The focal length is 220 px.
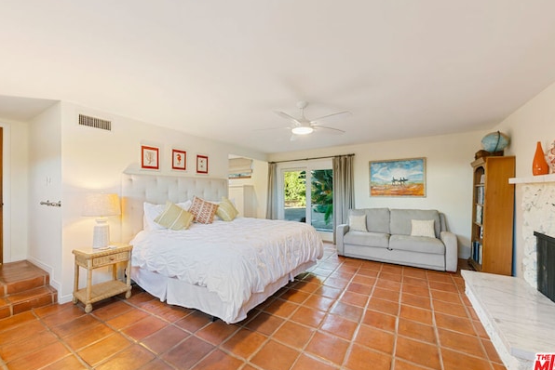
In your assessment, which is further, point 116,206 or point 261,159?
point 261,159

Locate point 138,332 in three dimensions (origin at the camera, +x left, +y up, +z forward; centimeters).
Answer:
(132, -140, 214)

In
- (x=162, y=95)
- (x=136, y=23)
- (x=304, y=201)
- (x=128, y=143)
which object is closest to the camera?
(x=136, y=23)

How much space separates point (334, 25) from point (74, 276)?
3.78m

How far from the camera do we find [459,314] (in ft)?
7.84

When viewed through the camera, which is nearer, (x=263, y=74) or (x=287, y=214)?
(x=263, y=74)

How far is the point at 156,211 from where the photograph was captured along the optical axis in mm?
3337

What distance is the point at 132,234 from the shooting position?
3.27 meters

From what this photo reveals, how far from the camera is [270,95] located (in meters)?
2.54

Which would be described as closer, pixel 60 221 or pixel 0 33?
pixel 0 33

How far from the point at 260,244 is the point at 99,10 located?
2.18m

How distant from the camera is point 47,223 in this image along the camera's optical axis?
2.98 m

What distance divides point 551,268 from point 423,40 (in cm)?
240

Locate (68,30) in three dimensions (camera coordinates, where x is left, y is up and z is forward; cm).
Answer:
(138, 103, 151)

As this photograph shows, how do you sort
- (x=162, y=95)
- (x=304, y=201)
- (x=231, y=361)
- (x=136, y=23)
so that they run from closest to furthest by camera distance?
(x=136, y=23) → (x=231, y=361) → (x=162, y=95) → (x=304, y=201)

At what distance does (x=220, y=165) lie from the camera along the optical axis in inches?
193

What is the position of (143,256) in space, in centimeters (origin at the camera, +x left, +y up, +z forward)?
(163, -87, 275)

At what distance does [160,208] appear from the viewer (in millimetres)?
3403

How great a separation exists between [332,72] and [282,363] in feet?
8.15

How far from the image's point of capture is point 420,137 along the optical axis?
15.0 ft

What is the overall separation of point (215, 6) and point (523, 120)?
379 centimetres

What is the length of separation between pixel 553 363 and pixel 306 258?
7.39 feet

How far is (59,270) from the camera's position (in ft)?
8.89
